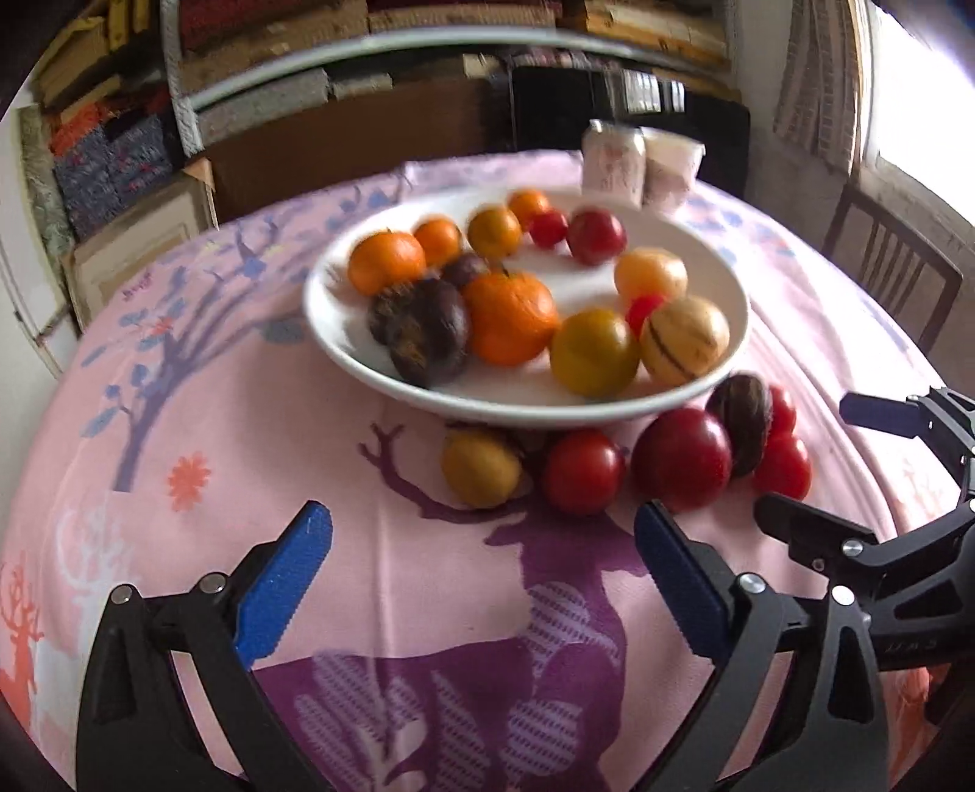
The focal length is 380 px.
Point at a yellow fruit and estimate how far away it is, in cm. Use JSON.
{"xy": [480, 465], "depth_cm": 12.2}
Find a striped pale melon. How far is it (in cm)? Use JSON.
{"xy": [683, 339], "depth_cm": 12.4}
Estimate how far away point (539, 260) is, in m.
0.245
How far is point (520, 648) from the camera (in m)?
0.100
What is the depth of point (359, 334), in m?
0.185
